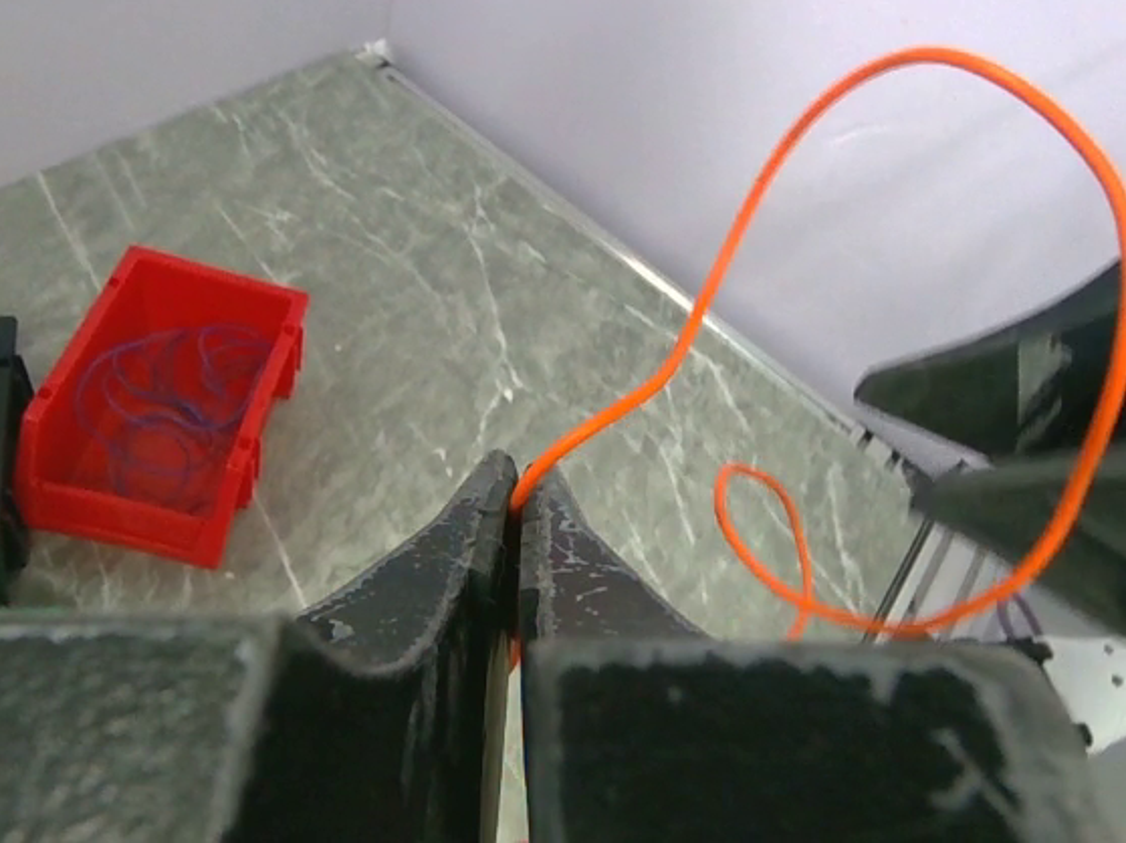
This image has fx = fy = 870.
Does the red bin at (140, 517) measure less than 8.9cm in width? True or false?
False
In this wrist photo, which way must the red bin at (140, 517) be shifted sideways to sit at the horizontal centre?
right
